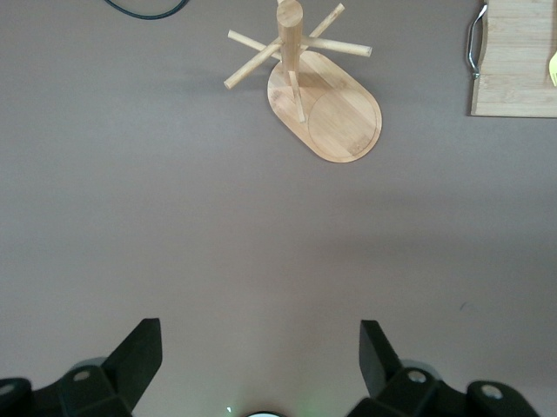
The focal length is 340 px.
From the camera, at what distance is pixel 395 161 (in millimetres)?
607

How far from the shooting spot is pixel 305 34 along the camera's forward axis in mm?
574

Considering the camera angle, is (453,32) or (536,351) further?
(536,351)

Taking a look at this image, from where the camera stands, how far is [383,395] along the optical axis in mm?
96

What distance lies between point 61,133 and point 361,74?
1.807ft

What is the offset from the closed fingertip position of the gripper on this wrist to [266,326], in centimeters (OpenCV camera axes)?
(-1.9, 16.4, 50.5)

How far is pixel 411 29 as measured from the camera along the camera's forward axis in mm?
568

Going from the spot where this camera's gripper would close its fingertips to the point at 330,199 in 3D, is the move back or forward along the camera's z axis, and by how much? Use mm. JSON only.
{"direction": "forward", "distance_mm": 458}

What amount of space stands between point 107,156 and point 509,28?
0.725 metres

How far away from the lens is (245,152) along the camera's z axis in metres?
0.611

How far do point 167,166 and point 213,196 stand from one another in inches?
3.96

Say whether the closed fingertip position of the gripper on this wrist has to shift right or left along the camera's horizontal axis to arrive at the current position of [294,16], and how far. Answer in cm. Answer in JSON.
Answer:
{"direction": "right", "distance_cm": 2.2}

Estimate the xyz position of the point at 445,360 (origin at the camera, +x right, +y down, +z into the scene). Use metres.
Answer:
(0.329, 0.299, 0.672)

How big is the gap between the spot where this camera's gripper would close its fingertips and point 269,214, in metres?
0.469

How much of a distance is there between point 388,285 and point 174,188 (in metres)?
0.445

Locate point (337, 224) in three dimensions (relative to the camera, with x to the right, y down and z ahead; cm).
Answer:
(10.4, 2.3, 63.0)

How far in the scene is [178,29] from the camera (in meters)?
0.578

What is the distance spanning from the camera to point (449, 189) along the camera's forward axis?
61.3 centimetres

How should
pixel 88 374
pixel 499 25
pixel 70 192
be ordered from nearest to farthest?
pixel 88 374 < pixel 499 25 < pixel 70 192

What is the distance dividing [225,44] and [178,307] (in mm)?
500

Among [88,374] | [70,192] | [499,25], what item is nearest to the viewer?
[88,374]

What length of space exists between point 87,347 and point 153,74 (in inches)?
22.01

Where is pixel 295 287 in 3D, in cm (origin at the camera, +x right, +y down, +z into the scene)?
(2.7, 14.5, 65.3)

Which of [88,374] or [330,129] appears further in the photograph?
[330,129]

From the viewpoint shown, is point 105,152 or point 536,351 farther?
point 536,351

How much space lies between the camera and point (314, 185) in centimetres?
61.8

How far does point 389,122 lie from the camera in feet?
1.953
